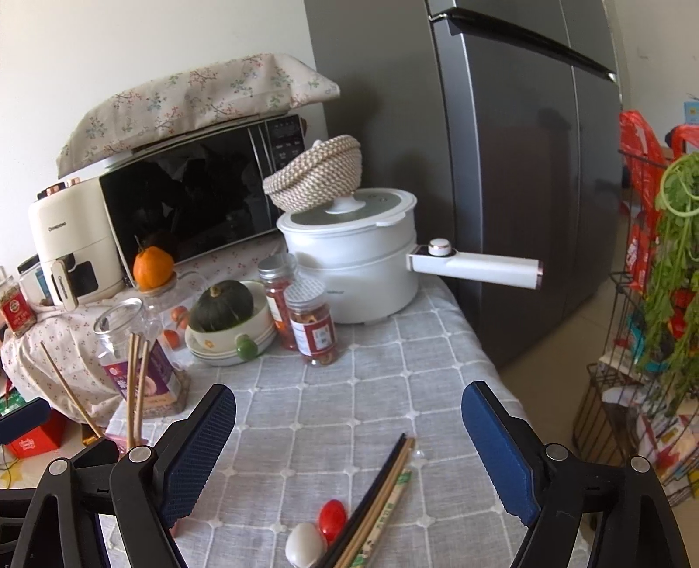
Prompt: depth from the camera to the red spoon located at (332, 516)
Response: By my estimate, the red spoon located at (332, 516) is 0.263m from the camera.

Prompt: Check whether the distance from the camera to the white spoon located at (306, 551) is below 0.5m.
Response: yes

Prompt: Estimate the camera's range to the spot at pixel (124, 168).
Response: The camera is separated from the spot at pixel (124, 168) by 0.491m.

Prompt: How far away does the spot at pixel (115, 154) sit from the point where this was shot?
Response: From the viewpoint of this photo, the spot at pixel (115, 154) is 0.447m away.

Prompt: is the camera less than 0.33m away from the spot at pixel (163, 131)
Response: no

